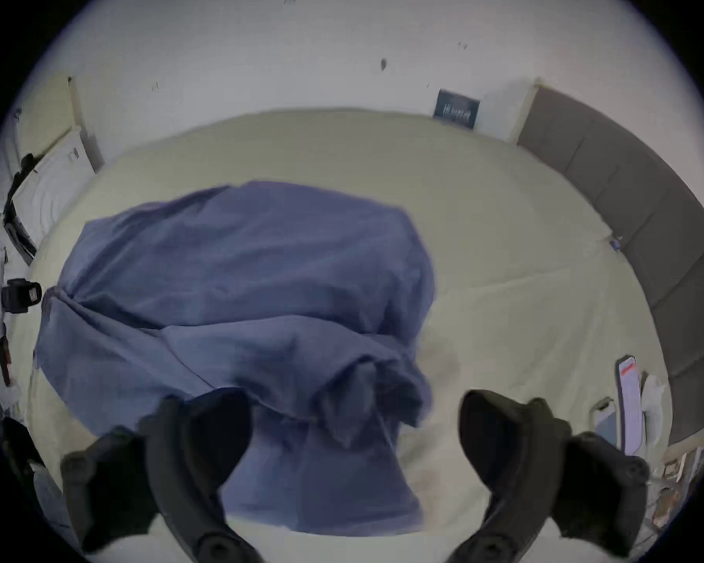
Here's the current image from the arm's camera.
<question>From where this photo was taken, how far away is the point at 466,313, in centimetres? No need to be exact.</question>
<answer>22 cm</answer>
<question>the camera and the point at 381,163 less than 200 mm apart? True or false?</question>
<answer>false</answer>
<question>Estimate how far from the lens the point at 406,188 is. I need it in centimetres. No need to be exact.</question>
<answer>35 cm</answer>
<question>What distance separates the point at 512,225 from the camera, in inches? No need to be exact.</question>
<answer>12 in</answer>
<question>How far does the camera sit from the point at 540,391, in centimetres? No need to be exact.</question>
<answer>17 cm</answer>
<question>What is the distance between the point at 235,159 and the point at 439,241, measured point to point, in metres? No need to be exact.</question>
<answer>0.47 m</answer>
